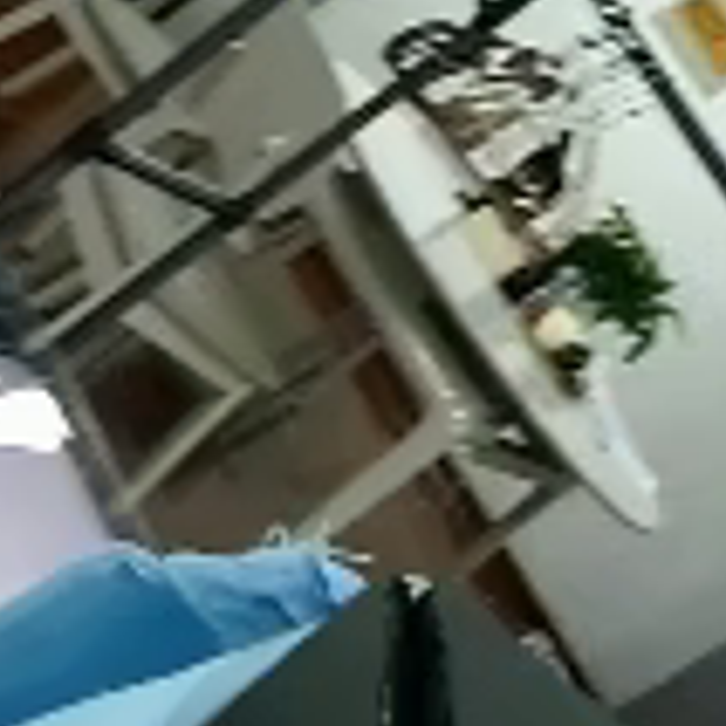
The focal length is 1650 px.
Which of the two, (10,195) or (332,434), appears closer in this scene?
(10,195)

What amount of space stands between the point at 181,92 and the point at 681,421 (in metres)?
2.208

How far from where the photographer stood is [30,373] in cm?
126.6

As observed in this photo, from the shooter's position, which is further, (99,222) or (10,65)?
(10,65)

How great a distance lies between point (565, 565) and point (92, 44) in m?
2.076

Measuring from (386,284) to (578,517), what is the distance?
2.071 metres

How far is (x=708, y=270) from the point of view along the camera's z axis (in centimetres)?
441.0

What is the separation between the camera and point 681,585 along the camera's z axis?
14.435 feet

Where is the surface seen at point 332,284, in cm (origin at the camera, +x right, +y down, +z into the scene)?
(-7.5, -19.2, 400.0)

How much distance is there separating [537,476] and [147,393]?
2.832 feet

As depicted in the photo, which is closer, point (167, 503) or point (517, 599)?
point (167, 503)

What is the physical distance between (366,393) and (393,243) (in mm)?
1536

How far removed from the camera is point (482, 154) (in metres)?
3.029

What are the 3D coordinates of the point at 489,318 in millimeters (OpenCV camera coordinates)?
(205, -72, 2667)

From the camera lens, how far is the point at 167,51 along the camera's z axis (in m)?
3.283

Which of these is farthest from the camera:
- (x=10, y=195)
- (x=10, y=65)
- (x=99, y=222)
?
(x=10, y=65)

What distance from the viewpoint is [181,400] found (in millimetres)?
3384

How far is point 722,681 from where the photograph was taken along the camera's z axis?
153.81 inches

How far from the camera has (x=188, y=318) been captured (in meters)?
2.470

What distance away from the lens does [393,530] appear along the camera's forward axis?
3.777m

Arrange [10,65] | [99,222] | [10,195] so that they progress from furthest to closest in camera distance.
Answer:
[10,65] → [99,222] → [10,195]

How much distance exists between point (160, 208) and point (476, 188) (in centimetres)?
73.5

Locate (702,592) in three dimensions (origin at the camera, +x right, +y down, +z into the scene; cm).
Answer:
(90.3, 61.2, 438.7)
